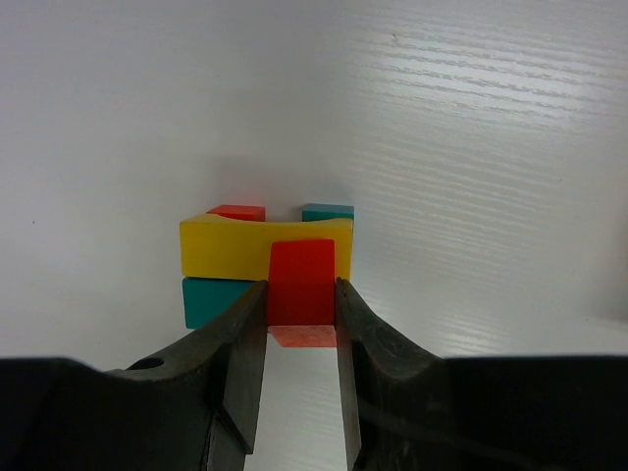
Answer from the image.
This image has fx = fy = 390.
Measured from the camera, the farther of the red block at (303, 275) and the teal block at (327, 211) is the teal block.
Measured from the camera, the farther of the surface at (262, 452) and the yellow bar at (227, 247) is the surface at (262, 452).
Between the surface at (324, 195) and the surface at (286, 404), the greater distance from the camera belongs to the surface at (286, 404).
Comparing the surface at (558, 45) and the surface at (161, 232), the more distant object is the surface at (161, 232).
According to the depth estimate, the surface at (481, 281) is 21.2 centimeters from the camera.
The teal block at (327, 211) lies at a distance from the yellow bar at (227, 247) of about 5.1 centimeters.
